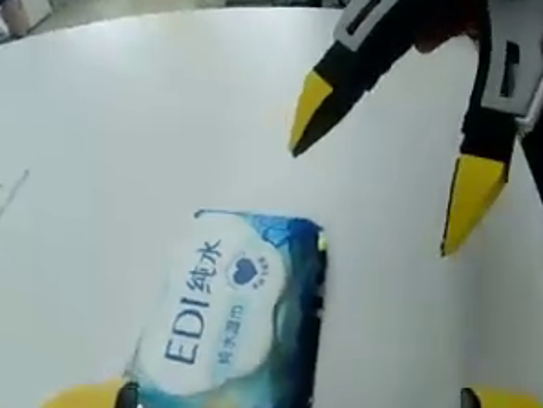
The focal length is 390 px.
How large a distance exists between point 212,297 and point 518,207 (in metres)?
0.293

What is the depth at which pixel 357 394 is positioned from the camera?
8.88 inches

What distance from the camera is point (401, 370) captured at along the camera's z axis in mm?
233

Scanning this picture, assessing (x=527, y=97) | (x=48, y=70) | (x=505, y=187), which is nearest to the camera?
(x=527, y=97)

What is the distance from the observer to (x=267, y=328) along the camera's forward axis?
0.193 meters

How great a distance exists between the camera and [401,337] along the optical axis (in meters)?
0.249

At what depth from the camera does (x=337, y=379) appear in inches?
9.19

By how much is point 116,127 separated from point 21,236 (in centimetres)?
17.3

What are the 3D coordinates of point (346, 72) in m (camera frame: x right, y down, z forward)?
(0.039, -0.070, 0.196)

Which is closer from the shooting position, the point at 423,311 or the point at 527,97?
the point at 527,97

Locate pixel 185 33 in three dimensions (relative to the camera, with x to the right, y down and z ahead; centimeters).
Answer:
(-14.6, -28.6, 59.9)

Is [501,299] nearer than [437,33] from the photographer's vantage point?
No

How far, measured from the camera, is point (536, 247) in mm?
286

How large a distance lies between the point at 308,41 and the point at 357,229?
1.150 feet

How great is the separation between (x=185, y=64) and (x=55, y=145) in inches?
8.32

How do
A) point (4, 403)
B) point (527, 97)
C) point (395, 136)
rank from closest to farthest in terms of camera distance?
point (527, 97), point (4, 403), point (395, 136)

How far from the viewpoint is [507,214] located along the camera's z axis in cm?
31.1

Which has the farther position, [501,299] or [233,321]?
[501,299]

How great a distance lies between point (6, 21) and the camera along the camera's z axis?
95.73 inches

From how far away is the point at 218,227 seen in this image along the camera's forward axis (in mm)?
235

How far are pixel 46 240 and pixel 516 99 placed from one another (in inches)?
14.98

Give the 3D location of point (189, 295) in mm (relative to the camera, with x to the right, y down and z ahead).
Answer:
(-46, 50, 208)

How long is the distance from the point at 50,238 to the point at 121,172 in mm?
100
